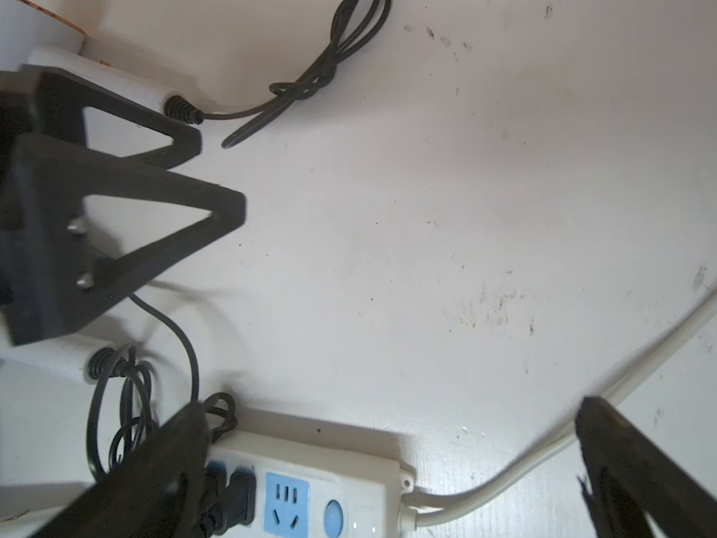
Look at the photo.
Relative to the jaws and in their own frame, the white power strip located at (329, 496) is 0.036m to the left, 0.160m down and 0.071m forward.
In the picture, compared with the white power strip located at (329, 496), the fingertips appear higher.
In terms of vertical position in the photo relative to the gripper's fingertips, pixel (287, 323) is further up.
